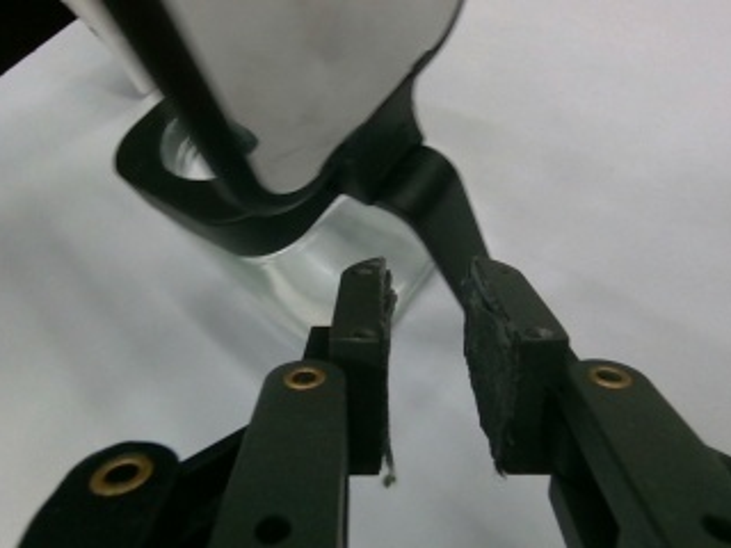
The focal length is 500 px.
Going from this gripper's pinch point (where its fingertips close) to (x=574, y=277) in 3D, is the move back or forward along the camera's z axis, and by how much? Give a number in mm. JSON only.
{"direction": "forward", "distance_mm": 58}

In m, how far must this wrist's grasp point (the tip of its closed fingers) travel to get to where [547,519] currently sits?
0.074

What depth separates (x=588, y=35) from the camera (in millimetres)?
236

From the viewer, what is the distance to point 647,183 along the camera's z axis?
0.180 m

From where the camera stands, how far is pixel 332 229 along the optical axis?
21.9 cm

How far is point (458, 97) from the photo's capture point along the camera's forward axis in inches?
9.51

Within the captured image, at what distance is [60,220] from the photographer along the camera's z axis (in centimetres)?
29.2

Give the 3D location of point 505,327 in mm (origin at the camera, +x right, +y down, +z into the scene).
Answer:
(22, 8, 78)

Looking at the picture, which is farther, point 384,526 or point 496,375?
point 384,526

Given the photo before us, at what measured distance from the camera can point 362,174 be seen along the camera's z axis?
0.112 m

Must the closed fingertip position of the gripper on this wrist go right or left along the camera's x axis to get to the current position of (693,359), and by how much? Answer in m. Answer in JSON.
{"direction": "right", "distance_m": 0.084}

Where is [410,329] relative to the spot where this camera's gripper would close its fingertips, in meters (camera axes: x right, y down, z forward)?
(0.002, 0.014, 0.068)

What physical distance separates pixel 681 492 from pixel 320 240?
0.181m

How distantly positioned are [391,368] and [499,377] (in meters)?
0.096

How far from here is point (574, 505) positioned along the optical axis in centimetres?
6.6

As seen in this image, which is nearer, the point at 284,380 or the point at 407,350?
the point at 284,380

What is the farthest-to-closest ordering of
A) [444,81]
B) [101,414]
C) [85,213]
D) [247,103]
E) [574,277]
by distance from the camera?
[85,213], [444,81], [101,414], [574,277], [247,103]

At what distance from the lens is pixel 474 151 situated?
218 millimetres

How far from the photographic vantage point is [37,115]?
380mm

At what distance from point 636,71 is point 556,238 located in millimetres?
97

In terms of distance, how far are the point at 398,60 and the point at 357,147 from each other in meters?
0.019

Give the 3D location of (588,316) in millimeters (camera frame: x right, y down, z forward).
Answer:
(74, 14, 161)

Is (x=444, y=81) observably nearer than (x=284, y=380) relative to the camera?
No

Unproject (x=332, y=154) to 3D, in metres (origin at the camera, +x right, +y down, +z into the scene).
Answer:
(-0.006, -0.023, 0.097)

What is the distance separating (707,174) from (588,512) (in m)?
0.161

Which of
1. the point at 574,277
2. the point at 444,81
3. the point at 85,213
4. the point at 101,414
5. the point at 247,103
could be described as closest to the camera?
the point at 247,103

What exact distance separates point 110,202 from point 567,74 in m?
0.251
